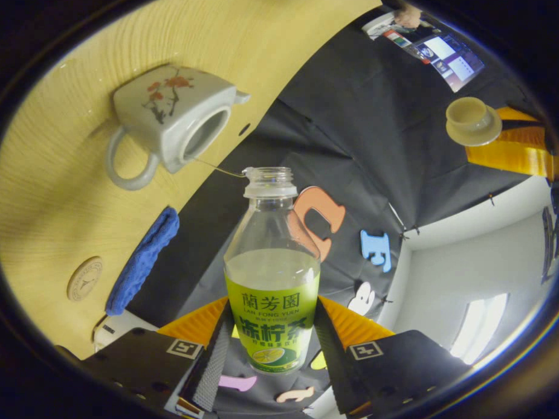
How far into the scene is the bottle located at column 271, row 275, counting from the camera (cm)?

9.7 cm

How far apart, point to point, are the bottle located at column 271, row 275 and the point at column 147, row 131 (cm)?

14.1 cm

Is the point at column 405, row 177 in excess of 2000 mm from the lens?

no

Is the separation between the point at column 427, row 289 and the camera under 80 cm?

no

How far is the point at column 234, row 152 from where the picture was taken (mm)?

720 mm

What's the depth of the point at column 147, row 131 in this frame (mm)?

107 mm

